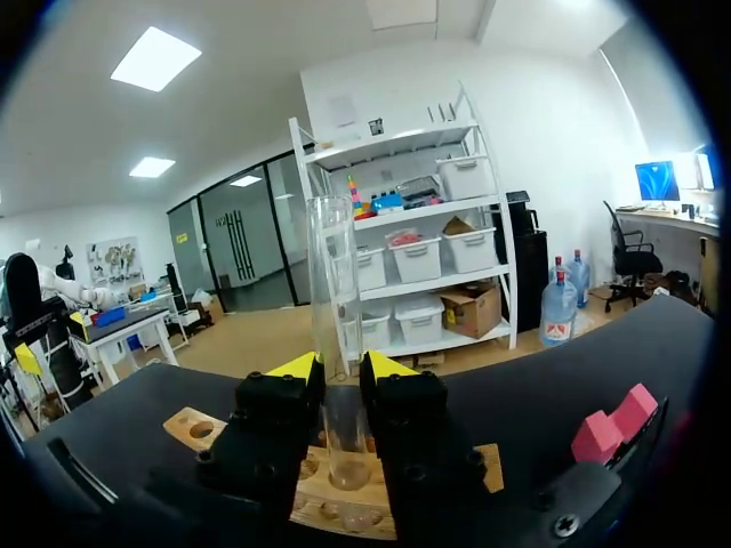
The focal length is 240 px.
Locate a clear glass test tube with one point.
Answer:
(334, 297)

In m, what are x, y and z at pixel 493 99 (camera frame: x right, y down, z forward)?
(1.179, -1.368, 1.366)

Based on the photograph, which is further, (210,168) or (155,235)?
(155,235)

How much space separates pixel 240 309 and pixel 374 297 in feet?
10.551

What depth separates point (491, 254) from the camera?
121.3 centimetres

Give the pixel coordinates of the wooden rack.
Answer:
[493, 467]

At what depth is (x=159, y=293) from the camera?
2449 mm

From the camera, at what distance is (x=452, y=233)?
1471 mm

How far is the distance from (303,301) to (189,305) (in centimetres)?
194.2

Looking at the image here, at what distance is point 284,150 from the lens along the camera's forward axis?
3119mm

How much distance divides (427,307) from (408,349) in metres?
0.291

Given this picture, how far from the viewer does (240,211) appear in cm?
349.8

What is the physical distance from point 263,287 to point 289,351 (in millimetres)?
1799

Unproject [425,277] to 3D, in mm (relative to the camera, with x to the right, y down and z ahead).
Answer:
(429, 68, 1338)

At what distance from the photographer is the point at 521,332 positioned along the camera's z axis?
1.393m

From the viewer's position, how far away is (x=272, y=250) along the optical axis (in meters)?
3.513

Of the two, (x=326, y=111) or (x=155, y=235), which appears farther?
(x=155, y=235)

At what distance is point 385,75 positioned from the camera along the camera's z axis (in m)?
1.561

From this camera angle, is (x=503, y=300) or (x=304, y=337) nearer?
(x=503, y=300)
